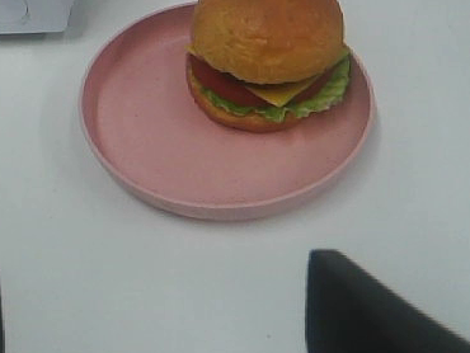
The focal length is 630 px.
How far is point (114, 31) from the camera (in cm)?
55.3
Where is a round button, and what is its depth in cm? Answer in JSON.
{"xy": [4, 4], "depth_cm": 50.6}
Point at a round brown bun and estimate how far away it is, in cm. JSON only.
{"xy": [266, 20], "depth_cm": 40.8}
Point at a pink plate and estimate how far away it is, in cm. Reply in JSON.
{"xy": [192, 166], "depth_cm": 44.7}
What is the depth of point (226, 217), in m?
0.405
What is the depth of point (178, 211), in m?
0.408
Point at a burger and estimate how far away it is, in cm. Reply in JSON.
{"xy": [268, 55], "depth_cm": 41.0}
